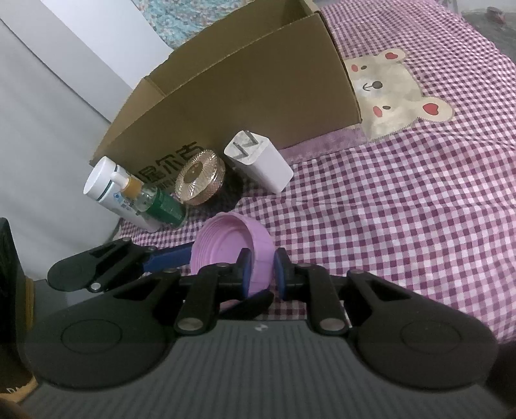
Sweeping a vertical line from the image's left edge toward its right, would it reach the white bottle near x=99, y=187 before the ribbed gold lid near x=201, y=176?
Yes
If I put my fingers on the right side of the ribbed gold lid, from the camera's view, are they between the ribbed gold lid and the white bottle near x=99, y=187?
No
